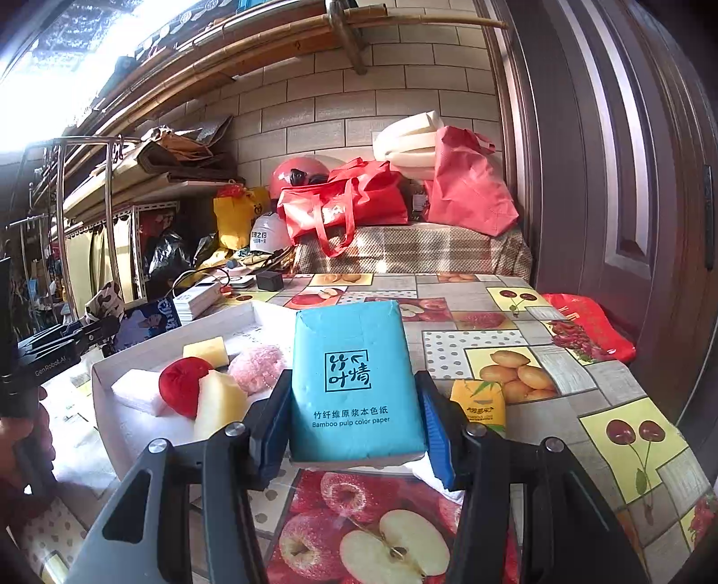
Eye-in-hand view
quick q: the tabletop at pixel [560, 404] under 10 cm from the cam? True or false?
false
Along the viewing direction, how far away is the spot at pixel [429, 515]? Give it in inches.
The depth is 5.7 in.
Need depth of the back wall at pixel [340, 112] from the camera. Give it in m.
Roughly 1.003 m.
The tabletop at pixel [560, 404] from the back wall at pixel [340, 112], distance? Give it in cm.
They're about 126.1 cm apart.
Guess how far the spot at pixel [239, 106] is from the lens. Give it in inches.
Depth: 41.6 in.
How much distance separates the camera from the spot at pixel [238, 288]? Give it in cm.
About 69.6 cm from the camera.
